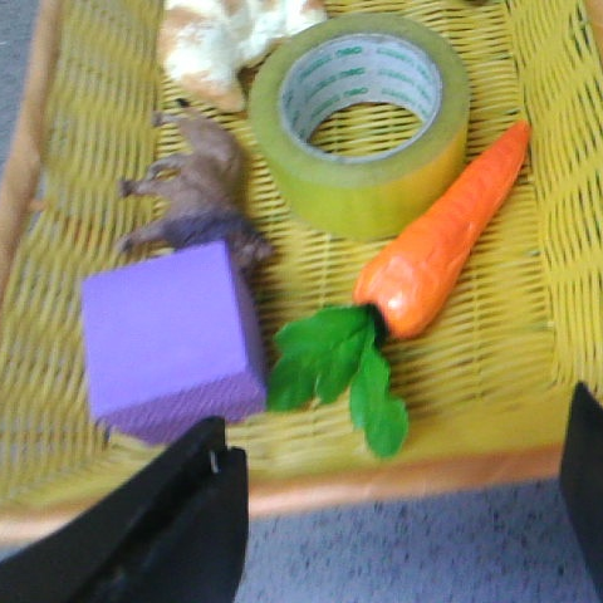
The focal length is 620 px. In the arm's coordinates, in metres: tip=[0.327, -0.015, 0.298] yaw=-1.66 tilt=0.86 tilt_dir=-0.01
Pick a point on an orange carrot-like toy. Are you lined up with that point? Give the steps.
Orange carrot-like toy: at (329, 348)
Going straight down, the gripper lands at: (440, 552)
Error right in the image ≈ -0.044 m
Error up in the image ≈ 0.081 m
Image right, in the arm's axes = (cos(yaw), sin(yaw)) = (cos(-1.66), sin(-1.66)) = (-0.089, -0.996)
Image up, in the arm's axes = (-sin(yaw), cos(yaw)) = (0.996, -0.089)
Move = error right * image right + error up * image up = -0.044 * (-0.089, -0.996) + 0.081 * (0.996, -0.089) = (0.085, 0.037) m
New position = tip + move = (0.327, -0.015) + (0.085, 0.037) = (0.412, 0.022) m
Length of the move = sqrt(0.085^2 + 0.037^2) = 0.093 m
Lined up (within 0.02 m)? 0.093 >= 0.02, so no
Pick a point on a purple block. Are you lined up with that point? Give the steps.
Purple block: at (172, 336)
Going straight down, the gripper lands at: (440, 552)
Error right in the image ≈ -0.099 m
Error up in the image ≈ 0.072 m
Image right, in the arm's axes = (cos(yaw), sin(yaw)) = (cos(-1.66), sin(-1.66)) = (-0.089, -0.996)
Image up, in the arm's axes = (-sin(yaw), cos(yaw)) = (0.996, -0.089)
Move = error right * image right + error up * image up = -0.099 * (-0.089, -0.996) + 0.072 * (0.996, -0.089) = (0.081, 0.092) m
New position = tip + move = (0.327, -0.015) + (0.081, 0.092) = (0.408, 0.077) m
Length of the move = sqrt(0.081^2 + 0.092^2) = 0.123 m
Lined up (within 0.02 m)? 0.123 >= 0.02, so no
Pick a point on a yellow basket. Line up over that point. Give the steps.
Yellow basket: at (572, 275)
Going straight down, the gripper lands at: (440, 552)
Error right in the image ≈ 0.069 m
Error up in the image ≈ 0.116 m
Image right, in the arm's axes = (cos(yaw), sin(yaw)) = (cos(-1.66), sin(-1.66)) = (-0.089, -0.996)
Image up, in the arm's axes = (-sin(yaw), cos(yaw)) = (0.996, -0.089)
Move = error right * image right + error up * image up = 0.069 * (-0.089, -0.996) + 0.116 * (0.996, -0.089) = (0.109, -0.079) m
New position = tip + move = (0.327, -0.015) + (0.109, -0.079) = (0.436, -0.094) m
Length of the move = sqrt(0.109^2 + (-0.079)^2) = 0.135 m
Lined up already (within 0.02 m)? 0.135 >= 0.02, so no
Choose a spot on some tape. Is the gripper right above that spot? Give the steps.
Tape: at (351, 59)
Going straight down, the gripper lands at: (440, 552)
Error right in the image ≈ -0.035 m
Error up in the image ≈ 0.244 m
Image right, in the arm's axes = (cos(yaw), sin(yaw)) = (cos(-1.66), sin(-1.66)) = (-0.089, -0.996)
Image up, in the arm's axes = (-sin(yaw), cos(yaw)) = (0.996, -0.089)
Move = error right * image right + error up * image up = -0.035 * (-0.089, -0.996) + 0.244 * (0.996, -0.089) = (0.246, 0.013) m
New position = tip + move = (0.327, -0.015) + (0.246, 0.013) = (0.573, -0.002) m
Length of the move = sqrt(0.246^2 + 0.013^2) = 0.246 m
Lined up (within 0.02 m)? 0.246 >= 0.02, so no
